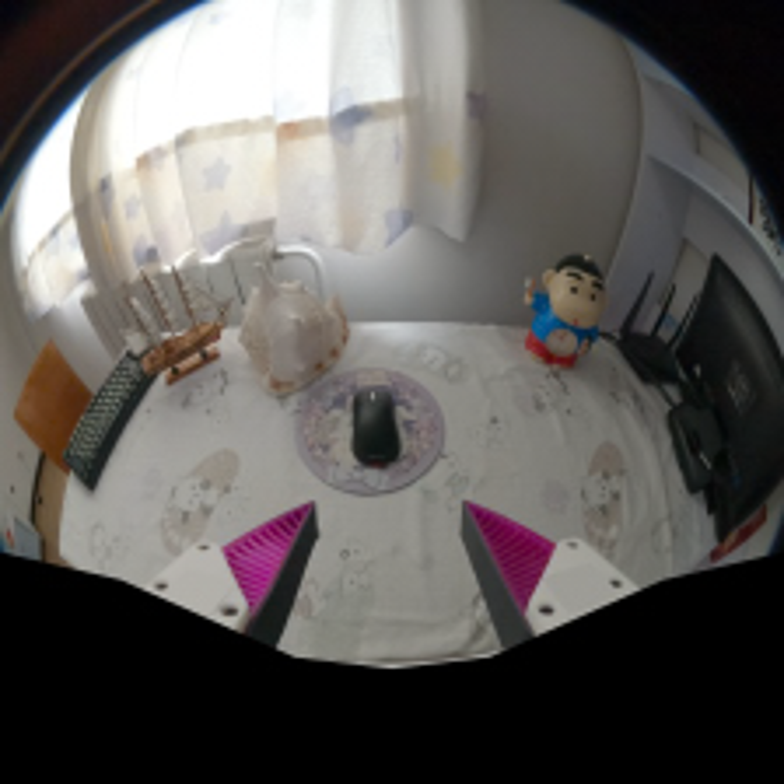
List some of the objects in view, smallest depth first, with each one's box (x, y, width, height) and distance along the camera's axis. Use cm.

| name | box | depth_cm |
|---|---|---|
| black computer mouse | [354, 388, 48, 78] | 41.8 |
| cartoon boy figurine | [525, 256, 81, 112] | 43.9 |
| wooden model ship | [126, 266, 105, 119] | 45.4 |
| round purple mouse pad | [298, 368, 146, 129] | 46.6 |

